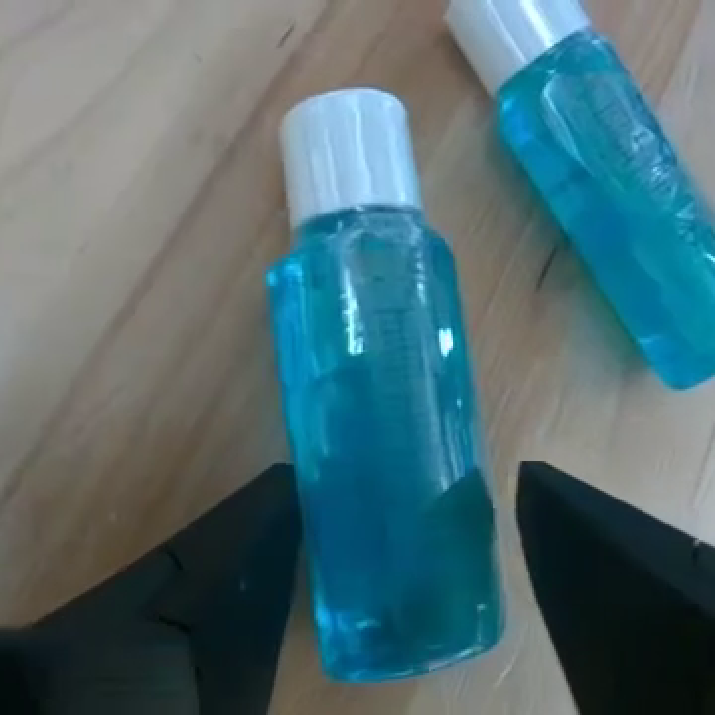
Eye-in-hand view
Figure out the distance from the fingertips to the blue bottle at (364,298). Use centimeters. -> 3.3 cm.
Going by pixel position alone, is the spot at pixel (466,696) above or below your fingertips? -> Below.
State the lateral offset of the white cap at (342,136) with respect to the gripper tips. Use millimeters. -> Left 12 mm.
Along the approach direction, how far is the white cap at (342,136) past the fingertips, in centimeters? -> 0.9 cm.
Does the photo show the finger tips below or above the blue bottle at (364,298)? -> Below.
